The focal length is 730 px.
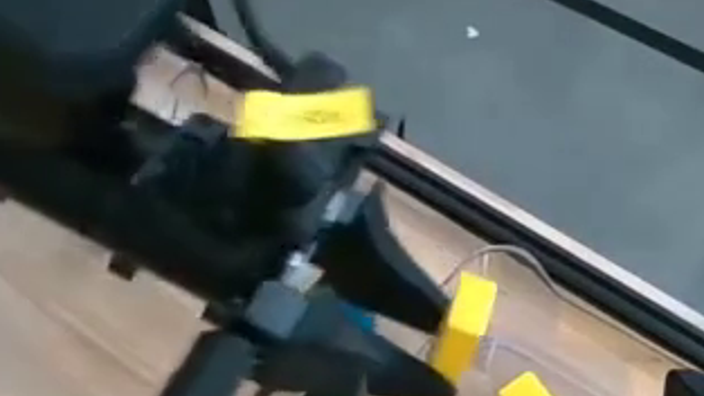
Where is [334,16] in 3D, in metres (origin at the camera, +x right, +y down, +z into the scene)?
(-0.037, -0.492, 2.107)

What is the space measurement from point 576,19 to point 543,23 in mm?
98

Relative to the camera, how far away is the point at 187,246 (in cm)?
28.5

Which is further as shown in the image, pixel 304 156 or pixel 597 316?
pixel 597 316

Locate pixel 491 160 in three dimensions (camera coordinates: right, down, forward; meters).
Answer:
(0.339, -0.088, 1.750)

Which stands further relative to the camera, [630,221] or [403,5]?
[403,5]

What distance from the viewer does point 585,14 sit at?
6.691ft

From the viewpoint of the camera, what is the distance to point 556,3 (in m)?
2.08

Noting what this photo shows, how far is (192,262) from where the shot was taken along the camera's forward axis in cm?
28.6

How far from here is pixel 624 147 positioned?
1.74m

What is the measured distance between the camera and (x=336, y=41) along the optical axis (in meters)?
2.05

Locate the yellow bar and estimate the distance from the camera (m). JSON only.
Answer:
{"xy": [466, 325], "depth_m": 0.316}

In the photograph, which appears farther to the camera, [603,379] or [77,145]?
[603,379]

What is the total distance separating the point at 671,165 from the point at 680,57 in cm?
38.8

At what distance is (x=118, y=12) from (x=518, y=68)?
1792 millimetres

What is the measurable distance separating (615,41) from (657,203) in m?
0.56

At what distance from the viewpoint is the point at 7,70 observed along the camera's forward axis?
0.23m

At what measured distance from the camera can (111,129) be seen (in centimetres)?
26.8
